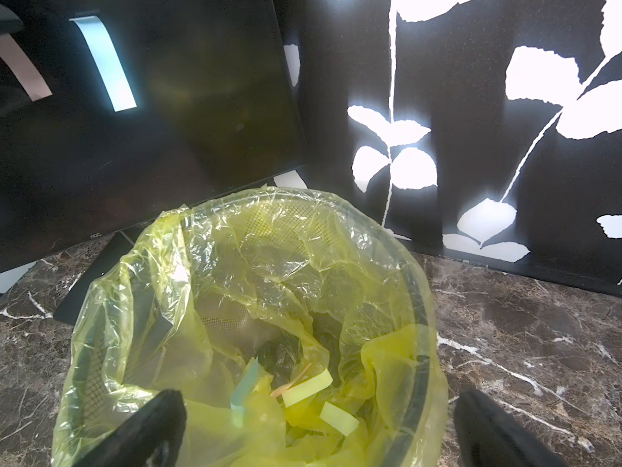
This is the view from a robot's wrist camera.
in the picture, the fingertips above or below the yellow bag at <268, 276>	below
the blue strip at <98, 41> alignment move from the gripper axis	left by 191 mm, then up by 125 mm
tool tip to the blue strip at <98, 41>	321 mm
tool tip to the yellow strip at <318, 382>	298 mm
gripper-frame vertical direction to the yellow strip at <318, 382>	down
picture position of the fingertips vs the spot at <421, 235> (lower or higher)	lower
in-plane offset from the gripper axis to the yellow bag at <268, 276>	left by 58 mm, then down by 92 mm
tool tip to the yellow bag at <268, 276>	241 mm
